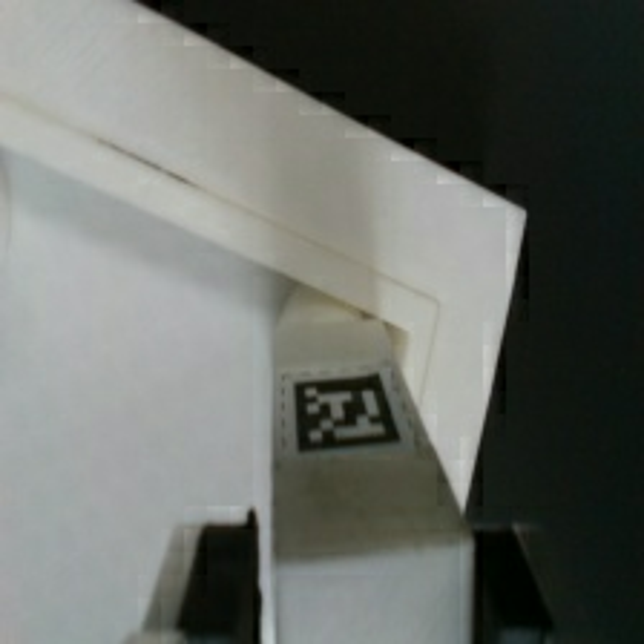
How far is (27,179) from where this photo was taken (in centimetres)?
13.7

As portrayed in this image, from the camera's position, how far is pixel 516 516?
0.584 ft

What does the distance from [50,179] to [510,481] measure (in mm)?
169

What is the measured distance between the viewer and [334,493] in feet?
0.23

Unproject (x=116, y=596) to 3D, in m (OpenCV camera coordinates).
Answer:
(-0.075, 0.056, 0.162)

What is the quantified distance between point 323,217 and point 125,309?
69 millimetres

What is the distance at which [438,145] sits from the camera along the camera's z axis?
0.499 feet

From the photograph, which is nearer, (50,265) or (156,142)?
(156,142)

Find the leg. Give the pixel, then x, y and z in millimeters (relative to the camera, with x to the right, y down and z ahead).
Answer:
(357, 432), at (5, 11, 79)

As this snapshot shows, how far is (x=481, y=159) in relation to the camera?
0.15 metres

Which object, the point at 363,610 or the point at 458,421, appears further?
the point at 458,421

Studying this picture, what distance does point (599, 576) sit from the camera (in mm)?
188

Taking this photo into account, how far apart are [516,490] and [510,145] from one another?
0.245 feet

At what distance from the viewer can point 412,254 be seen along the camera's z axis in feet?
0.42

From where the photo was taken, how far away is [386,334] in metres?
0.12

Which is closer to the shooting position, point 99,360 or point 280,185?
point 280,185

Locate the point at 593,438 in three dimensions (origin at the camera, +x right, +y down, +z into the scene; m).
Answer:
(0.103, 0.026, 0.177)

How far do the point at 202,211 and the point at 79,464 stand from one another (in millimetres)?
75
